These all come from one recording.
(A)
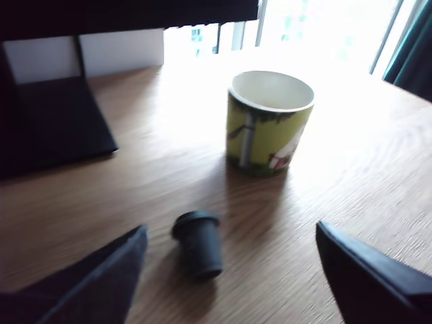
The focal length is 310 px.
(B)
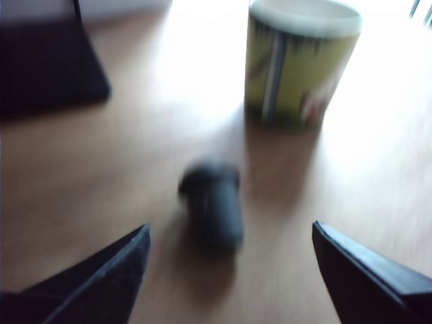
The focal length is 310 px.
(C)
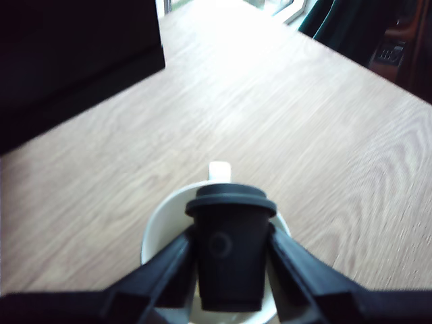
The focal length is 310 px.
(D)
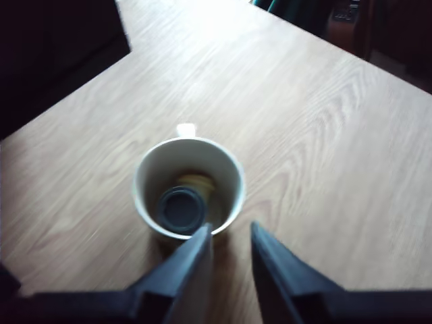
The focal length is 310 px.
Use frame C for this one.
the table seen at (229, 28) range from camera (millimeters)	405
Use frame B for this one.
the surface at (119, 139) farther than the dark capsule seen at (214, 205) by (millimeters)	81
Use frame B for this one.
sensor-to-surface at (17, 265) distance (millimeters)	165
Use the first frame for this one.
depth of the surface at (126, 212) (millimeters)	260
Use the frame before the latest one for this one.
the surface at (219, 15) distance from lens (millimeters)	419
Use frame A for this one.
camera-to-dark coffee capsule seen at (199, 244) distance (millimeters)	214
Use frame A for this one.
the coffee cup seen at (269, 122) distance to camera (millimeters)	261
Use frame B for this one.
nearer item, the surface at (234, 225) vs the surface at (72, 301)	surface at (72, 301)
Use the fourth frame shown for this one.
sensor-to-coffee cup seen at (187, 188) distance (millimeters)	285
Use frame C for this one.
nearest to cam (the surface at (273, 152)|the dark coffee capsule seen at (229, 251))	dark coffee capsule seen at (229, 251)
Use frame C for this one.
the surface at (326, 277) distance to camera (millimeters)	86
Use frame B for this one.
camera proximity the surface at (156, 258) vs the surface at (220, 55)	surface at (156, 258)
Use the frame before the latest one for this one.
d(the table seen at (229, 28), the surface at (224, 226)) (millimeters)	359
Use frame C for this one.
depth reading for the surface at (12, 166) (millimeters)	268
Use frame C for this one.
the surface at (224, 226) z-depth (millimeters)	107
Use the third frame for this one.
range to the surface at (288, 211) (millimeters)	268
